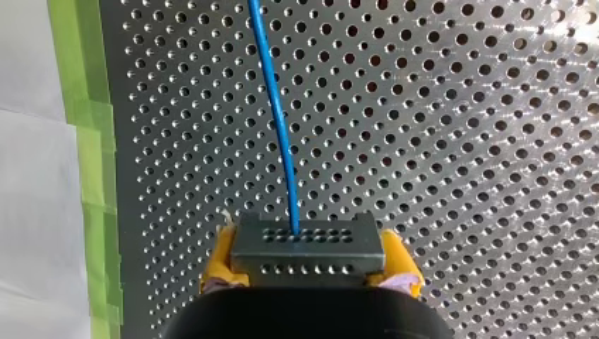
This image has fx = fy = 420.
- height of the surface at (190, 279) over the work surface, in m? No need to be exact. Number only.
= 0.00
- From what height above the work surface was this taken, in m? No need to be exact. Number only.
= 0.35
